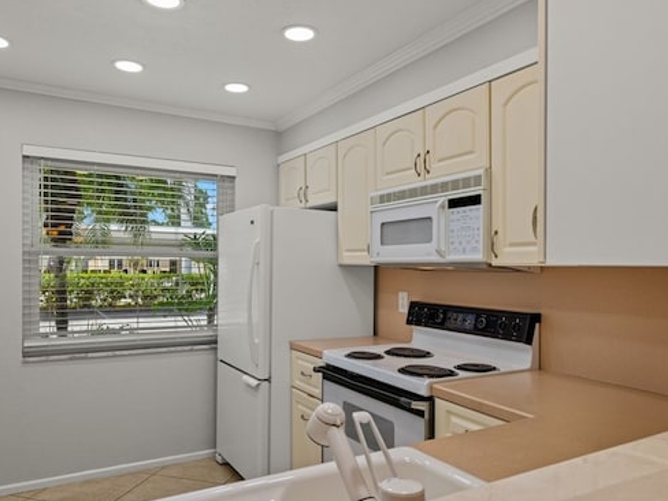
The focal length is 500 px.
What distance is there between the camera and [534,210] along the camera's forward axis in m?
1.98

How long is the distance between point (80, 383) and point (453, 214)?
248 cm

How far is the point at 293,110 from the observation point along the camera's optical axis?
3.53 meters

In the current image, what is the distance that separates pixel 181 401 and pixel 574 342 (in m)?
2.48

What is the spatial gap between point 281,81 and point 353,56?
0.51m

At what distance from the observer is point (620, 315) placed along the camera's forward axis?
2.00 meters

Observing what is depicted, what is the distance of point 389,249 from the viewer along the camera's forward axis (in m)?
2.63

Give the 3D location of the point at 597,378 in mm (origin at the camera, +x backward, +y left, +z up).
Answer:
(-2057, -1044, -511)

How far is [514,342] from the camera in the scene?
7.60 feet

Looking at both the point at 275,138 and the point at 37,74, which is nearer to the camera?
the point at 37,74

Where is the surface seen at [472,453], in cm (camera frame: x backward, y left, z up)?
(-111, -30, -44)

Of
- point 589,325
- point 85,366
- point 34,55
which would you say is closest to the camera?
point 589,325

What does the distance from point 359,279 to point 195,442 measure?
1.63 m

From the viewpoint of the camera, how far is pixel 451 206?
2297 millimetres

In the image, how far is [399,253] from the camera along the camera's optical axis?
8.43 feet

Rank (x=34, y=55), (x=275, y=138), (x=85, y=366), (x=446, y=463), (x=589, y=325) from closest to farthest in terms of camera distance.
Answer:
(x=446, y=463)
(x=589, y=325)
(x=34, y=55)
(x=85, y=366)
(x=275, y=138)

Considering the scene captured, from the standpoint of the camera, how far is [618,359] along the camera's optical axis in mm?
2004

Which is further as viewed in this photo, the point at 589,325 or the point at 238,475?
the point at 238,475

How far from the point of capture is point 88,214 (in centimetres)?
318

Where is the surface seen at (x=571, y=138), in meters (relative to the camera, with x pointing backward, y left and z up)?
(-1.04, -0.47, 0.22)

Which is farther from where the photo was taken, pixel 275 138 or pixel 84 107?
pixel 275 138

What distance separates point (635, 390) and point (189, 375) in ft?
8.61

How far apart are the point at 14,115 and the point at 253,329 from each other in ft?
6.26
